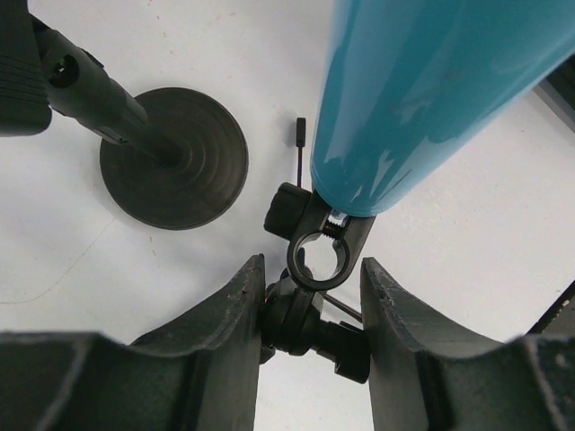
Which of the spot at pixel (77, 31) and the spot at pixel (375, 79) is at the greater distance from the camera? Return JSON.
Answer:
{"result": "spot at pixel (77, 31)"}
Say how far the spot at pixel (320, 231) is from the spot at pixel (375, 79). In centimeters, please. Return JSON.
Answer:
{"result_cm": 5.7}
The spot at pixel (404, 149) is how far from the camera in centimeters? Return JSON.
Answer:
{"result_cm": 8.2}
